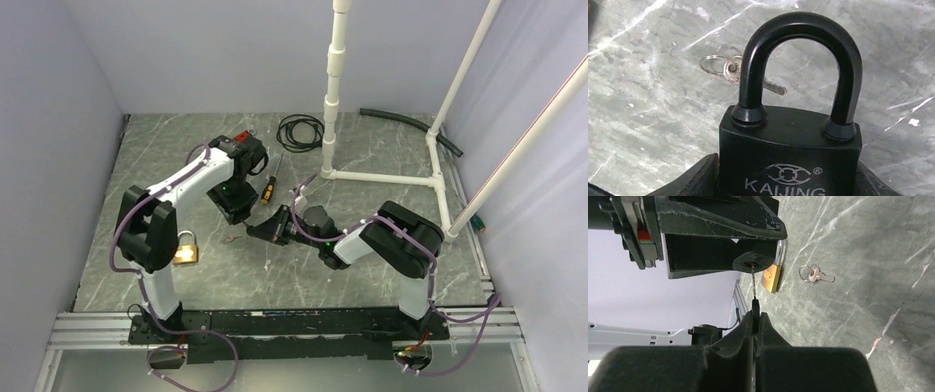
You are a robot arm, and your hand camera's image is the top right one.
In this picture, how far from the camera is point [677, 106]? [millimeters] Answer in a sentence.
Point [677, 106] has a depth from the camera of 252 millimeters.
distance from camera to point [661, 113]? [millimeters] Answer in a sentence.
Along the camera's viewing axis, point [661, 113] is 258 millimeters out.
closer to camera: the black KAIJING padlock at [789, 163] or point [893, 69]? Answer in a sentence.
Between point [893, 69] and the black KAIJING padlock at [789, 163], the nearer to the camera turns out to be the black KAIJING padlock at [789, 163].
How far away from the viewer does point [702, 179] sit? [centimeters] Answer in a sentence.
Point [702, 179] appears at a camera distance of 11.3 centimeters.
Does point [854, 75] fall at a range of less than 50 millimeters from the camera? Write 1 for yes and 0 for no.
0
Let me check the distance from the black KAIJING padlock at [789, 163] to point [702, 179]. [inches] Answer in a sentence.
As the crow flies, the black KAIJING padlock at [789, 163] to point [702, 179] is 1.2 inches.
